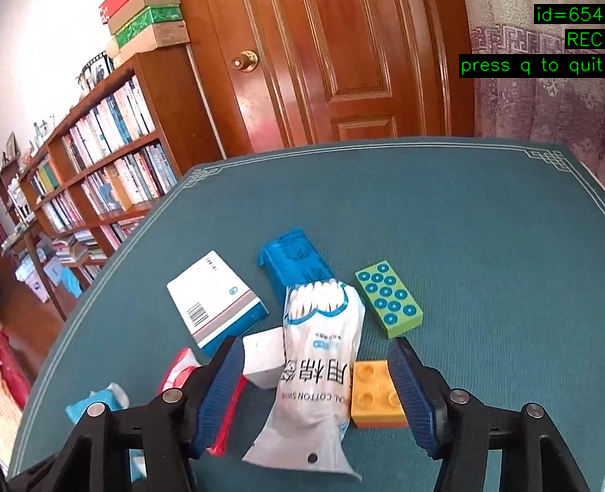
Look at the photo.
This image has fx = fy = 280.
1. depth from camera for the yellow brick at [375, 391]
4.9 inches
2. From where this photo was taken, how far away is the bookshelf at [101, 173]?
37.4 inches
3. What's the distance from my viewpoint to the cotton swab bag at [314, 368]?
5.3 inches
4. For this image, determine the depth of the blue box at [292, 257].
9.5 inches
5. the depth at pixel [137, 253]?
14.9 inches
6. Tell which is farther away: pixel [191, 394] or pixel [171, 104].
Pixel [171, 104]
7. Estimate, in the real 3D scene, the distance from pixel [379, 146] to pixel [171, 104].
25.8 inches
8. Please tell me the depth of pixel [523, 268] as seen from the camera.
7.4 inches
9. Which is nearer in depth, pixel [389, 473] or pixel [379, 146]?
Pixel [389, 473]
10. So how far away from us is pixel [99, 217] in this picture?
44.6 inches
